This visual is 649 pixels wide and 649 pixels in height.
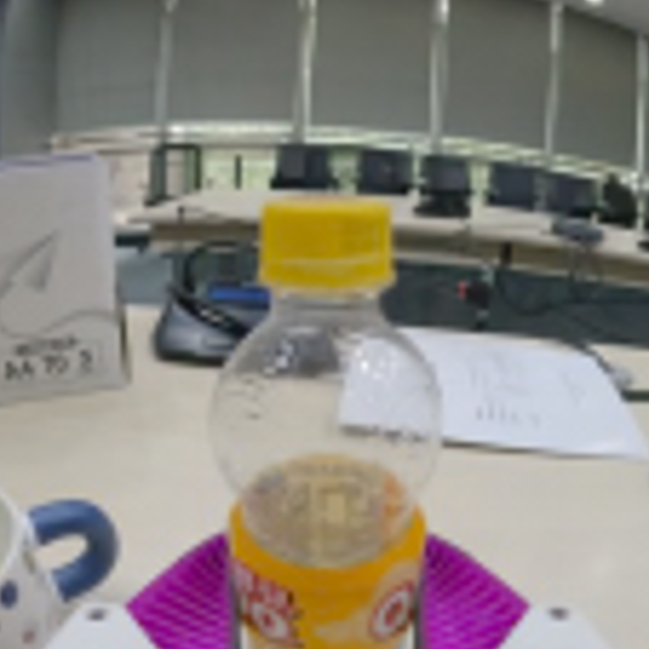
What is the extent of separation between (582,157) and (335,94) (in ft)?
9.451

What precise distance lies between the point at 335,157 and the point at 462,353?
439.7 cm

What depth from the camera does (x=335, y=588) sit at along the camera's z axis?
11.2 cm

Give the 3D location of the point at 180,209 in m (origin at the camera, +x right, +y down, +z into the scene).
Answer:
(-0.518, -0.418, 1.736)

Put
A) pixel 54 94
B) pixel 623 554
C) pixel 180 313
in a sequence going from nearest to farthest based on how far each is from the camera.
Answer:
pixel 623 554 → pixel 180 313 → pixel 54 94

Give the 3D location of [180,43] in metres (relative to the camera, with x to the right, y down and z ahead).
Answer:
(-1.429, -2.819, 4.300)

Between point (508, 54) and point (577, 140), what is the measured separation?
1.257 m

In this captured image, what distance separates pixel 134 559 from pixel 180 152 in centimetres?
476.1

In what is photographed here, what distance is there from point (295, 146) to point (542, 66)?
9.690 ft

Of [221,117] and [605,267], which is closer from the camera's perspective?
[605,267]

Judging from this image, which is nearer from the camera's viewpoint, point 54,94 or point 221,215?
point 221,215

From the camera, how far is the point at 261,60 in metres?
4.443

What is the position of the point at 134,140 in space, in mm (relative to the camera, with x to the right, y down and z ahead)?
(-1906, -1865, 4579)

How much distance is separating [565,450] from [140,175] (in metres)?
5.038

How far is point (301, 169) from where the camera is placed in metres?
4.289

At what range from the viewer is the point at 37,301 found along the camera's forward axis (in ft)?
1.297

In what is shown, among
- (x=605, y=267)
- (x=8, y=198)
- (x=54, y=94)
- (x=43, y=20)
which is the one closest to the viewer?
(x=8, y=198)

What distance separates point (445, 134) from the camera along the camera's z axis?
484.5 centimetres

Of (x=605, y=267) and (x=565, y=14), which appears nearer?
(x=605, y=267)

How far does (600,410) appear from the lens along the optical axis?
44.4 centimetres

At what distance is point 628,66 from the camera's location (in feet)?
15.072

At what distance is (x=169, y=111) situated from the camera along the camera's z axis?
4533 millimetres

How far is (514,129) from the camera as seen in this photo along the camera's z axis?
4853 mm
